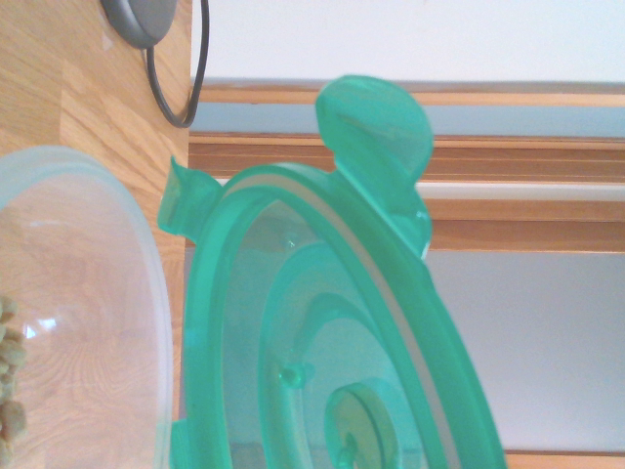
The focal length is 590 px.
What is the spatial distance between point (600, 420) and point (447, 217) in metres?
1.022

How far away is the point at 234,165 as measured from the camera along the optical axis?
1.875 metres

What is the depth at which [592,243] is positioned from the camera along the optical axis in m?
2.173

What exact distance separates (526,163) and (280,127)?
782mm

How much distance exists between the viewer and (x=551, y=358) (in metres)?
2.306

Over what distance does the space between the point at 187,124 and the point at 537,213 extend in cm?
187.9

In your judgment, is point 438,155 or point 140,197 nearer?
point 140,197

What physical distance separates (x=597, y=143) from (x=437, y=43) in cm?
118.7

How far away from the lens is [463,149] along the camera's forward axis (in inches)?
74.10

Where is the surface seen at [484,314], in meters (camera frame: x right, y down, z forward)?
(0.656, 0.326, 2.287)

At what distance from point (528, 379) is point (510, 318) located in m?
0.254

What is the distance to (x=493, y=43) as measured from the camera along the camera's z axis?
0.841 meters

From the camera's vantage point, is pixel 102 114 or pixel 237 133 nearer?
pixel 102 114

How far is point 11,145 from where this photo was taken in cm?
27.1

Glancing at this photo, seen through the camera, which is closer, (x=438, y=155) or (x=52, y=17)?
(x=52, y=17)

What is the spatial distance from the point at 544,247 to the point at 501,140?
0.569 metres

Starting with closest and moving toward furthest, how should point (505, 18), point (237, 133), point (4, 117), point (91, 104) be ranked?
point (4, 117)
point (91, 104)
point (505, 18)
point (237, 133)

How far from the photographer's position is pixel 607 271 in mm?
2270

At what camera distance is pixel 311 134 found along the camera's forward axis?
5.977ft

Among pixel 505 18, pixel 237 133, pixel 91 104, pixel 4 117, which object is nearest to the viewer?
pixel 4 117

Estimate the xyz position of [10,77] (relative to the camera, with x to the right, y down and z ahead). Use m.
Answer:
(-0.136, -0.068, 0.269)

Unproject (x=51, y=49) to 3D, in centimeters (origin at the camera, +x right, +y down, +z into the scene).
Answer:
(-13.3, -9.1, 30.4)

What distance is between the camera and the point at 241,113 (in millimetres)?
1660
